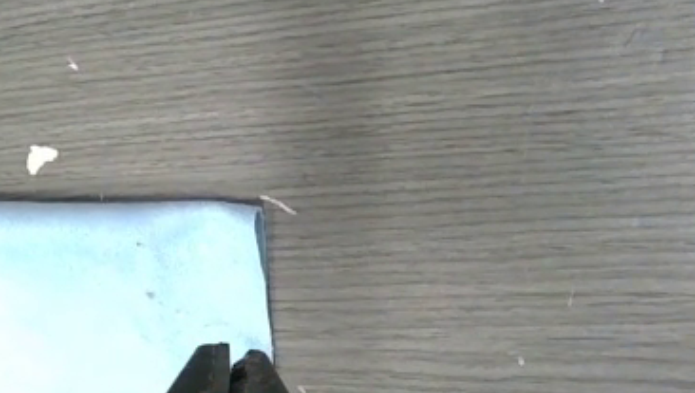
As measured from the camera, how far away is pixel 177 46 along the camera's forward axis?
0.642 feet

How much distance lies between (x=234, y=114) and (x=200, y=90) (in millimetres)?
10

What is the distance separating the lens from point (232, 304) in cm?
21.0

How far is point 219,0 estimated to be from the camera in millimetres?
191

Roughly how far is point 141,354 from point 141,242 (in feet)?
0.110

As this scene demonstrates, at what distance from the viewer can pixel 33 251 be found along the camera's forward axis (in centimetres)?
21.5

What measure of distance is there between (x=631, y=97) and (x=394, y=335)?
77 millimetres

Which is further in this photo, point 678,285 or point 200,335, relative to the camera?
point 200,335

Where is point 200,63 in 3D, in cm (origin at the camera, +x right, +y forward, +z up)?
(-3.5, 19.6, 3.1)

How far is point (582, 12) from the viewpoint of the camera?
0.180 m

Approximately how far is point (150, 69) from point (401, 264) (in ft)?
0.253

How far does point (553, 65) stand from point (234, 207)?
80mm

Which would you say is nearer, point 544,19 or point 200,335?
point 544,19

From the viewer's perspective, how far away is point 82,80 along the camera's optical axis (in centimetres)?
20.2

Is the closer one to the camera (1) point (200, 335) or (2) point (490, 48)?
(2) point (490, 48)

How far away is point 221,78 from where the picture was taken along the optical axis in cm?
19.6

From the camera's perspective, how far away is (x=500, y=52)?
18.4cm

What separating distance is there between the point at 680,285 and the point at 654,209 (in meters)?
0.019

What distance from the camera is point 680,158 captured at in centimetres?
18.5

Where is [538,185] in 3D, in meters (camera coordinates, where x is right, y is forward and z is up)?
(0.042, 0.191, 0.002)

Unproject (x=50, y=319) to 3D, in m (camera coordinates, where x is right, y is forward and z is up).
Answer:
(-0.084, 0.221, -0.035)
